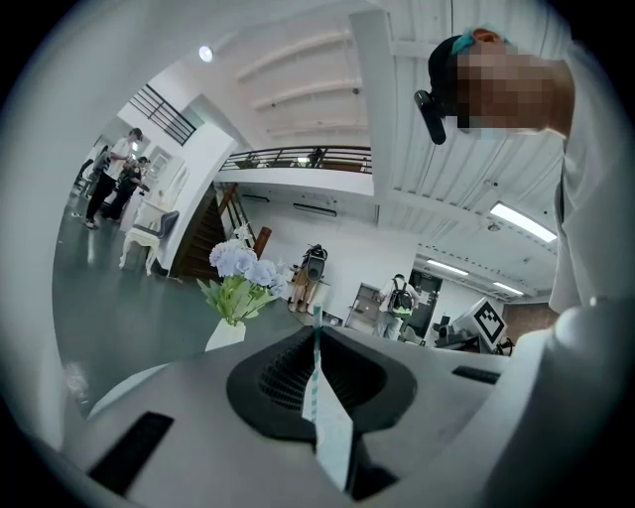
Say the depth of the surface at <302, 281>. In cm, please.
276.7cm
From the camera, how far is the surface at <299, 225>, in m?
3.732m
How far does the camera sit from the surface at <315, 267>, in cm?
264.5cm
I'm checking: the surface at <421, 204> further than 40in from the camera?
yes
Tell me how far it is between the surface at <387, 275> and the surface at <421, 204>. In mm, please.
1573mm
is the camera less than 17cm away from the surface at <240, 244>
no
